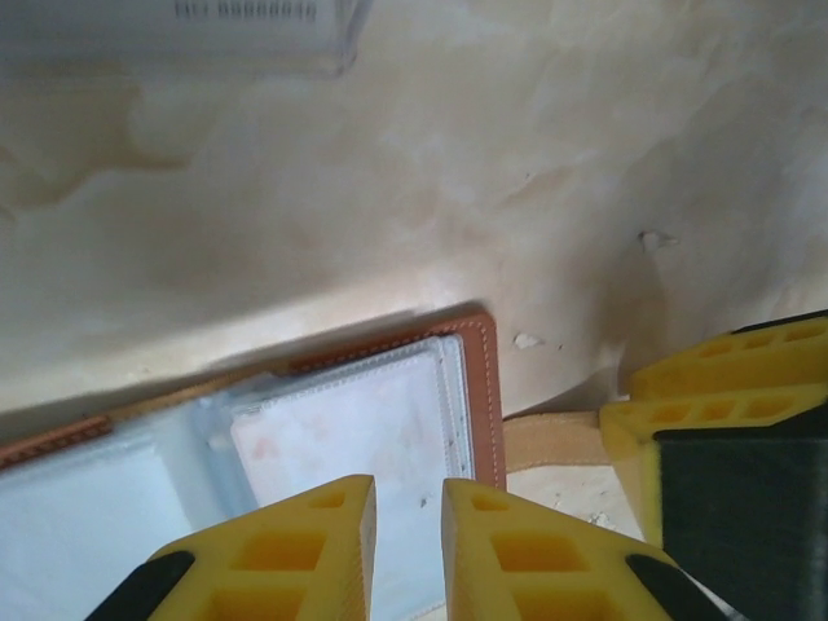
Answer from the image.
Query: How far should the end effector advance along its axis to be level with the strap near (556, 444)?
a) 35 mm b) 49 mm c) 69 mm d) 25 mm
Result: c)
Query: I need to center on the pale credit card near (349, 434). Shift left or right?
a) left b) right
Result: a)
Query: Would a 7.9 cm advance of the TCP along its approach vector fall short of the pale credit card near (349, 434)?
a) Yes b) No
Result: b)
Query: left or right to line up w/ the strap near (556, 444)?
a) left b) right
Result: b)
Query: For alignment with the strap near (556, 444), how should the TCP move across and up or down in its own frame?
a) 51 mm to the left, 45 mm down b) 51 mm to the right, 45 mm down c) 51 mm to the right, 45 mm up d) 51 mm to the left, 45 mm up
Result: b)
